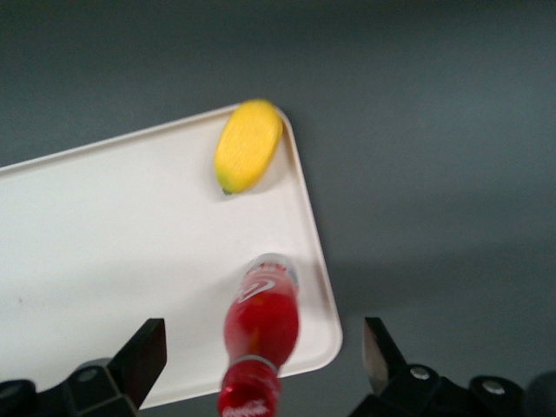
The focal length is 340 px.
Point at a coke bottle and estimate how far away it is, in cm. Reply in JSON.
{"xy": [260, 334], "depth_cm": 17.1}
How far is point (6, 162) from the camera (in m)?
0.32
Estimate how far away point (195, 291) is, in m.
0.33
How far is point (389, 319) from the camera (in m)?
0.33
